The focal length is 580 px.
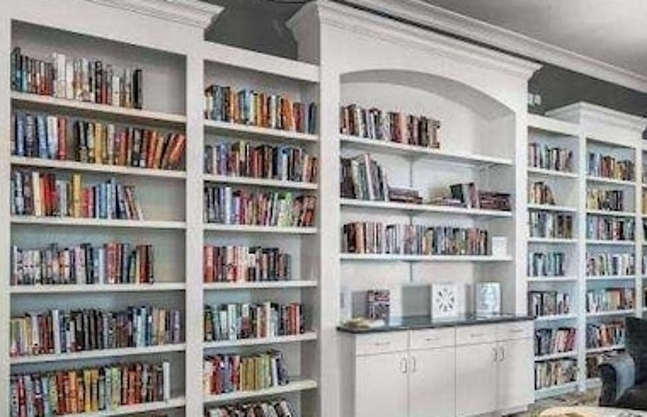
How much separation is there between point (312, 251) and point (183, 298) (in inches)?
35.8

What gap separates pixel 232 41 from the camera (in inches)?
162

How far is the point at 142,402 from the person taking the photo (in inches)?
134

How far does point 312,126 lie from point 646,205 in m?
4.11

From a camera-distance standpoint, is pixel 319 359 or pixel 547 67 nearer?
pixel 319 359

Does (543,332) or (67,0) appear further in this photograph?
(543,332)

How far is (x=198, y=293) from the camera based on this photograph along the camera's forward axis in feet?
11.6

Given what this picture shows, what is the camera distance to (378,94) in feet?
15.4

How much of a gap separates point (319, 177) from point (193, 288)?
1.12 meters

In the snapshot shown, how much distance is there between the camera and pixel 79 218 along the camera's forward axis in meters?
3.31

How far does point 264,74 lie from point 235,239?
1.14m

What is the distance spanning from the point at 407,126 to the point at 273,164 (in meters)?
1.18

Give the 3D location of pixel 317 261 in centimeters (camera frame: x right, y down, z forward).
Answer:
(-3, 37, 395)

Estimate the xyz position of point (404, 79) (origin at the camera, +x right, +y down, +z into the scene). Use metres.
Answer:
(0.65, -1.02, 4.64)

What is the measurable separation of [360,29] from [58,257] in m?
2.45

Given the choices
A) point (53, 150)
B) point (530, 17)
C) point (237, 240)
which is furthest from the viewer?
point (530, 17)

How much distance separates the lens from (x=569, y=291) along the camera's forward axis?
5438mm

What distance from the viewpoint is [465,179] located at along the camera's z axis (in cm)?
513

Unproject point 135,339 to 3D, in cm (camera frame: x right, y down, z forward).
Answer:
(-107, 76, 342)

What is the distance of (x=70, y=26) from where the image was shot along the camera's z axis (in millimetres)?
3396

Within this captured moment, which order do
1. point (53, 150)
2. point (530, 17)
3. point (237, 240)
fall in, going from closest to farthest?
point (53, 150) < point (237, 240) < point (530, 17)

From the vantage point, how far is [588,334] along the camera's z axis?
17.7 feet
